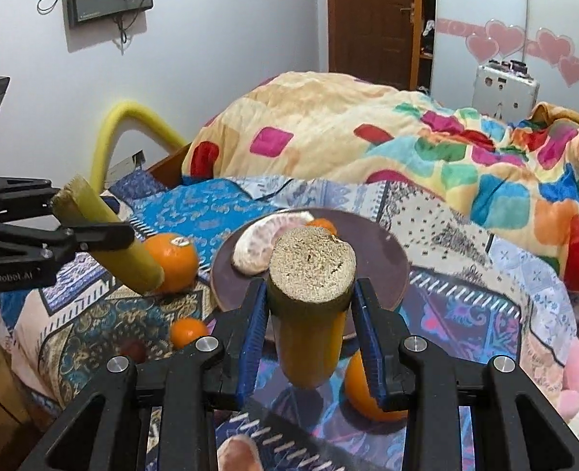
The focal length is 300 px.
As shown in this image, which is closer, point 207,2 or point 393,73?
point 207,2

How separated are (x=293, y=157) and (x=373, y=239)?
337 mm

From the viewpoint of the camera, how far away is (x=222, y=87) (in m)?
1.64

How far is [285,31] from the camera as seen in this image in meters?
1.94

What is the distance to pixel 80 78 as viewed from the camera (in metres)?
0.89

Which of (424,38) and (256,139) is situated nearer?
(256,139)

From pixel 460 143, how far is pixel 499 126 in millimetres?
361

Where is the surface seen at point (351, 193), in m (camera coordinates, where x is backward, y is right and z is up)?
(-0.502, 0.105, 0.072)

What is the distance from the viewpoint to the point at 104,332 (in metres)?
0.25

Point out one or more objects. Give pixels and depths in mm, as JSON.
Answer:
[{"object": "big orange", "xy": [173, 260], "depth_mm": 276}]

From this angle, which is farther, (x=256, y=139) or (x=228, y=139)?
(x=228, y=139)

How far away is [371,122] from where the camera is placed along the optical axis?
0.68 metres

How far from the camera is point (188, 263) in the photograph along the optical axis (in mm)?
287

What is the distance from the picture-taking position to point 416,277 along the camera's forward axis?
28.9 cm

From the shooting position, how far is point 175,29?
1.18m

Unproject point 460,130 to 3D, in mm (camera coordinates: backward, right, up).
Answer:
(-775, 524, 318)

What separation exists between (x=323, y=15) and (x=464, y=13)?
1401 mm

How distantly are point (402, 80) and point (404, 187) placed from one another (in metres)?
2.30
